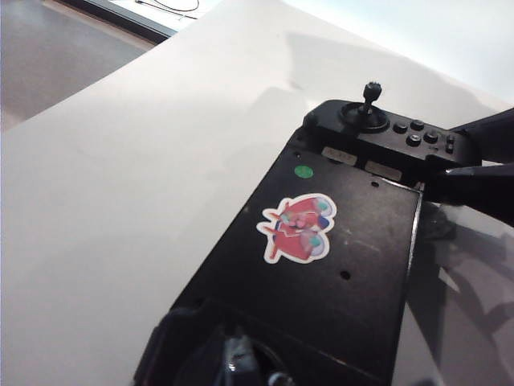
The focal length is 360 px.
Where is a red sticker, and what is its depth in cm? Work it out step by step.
Pixel: (298, 228)
Endpoints: (257, 228), (331, 228)
Apparent size = 331 - 257 = 74 px
Real size: about 3.4 cm
Distance = focal length * real size / apparent size = 360 * 3.4 / 74 = 16.5 cm
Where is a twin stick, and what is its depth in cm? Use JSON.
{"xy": [370, 96], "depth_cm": 21.0}
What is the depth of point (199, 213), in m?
0.193
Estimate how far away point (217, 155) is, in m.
0.226
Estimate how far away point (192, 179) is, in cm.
20.8
